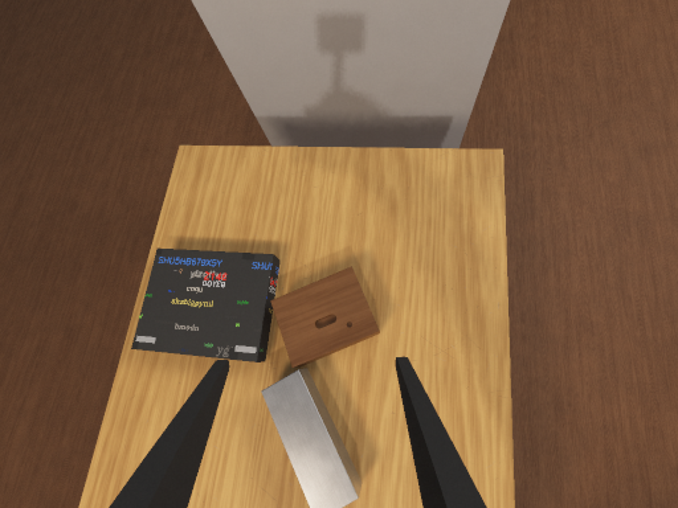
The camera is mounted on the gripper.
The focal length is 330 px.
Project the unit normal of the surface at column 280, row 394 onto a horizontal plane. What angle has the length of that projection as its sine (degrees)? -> 0 degrees
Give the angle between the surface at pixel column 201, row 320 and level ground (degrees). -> 0 degrees
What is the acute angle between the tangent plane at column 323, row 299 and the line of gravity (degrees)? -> 90 degrees
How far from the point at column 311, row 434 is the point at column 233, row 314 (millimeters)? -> 168mm
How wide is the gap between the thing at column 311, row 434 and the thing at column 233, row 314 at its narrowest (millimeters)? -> 33mm
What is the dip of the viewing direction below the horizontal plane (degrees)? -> 71 degrees
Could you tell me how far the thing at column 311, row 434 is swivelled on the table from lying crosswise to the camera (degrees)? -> 61 degrees
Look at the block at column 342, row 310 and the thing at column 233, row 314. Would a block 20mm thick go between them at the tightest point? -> no
